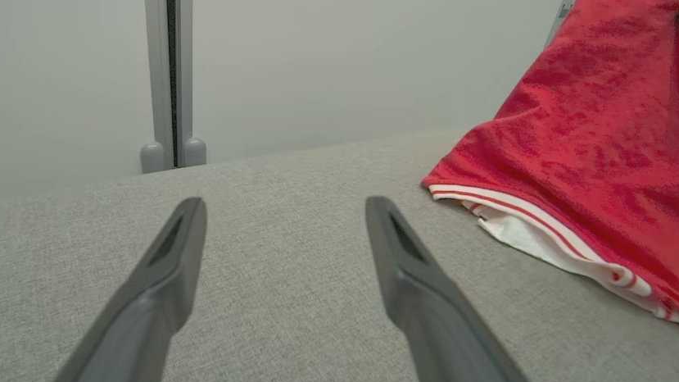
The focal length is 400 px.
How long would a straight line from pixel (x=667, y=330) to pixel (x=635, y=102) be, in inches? 6.1
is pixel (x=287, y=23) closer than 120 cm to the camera yes
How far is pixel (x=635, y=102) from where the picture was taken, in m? 0.307
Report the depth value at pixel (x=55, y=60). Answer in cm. 47.4
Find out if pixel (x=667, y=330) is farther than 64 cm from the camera no
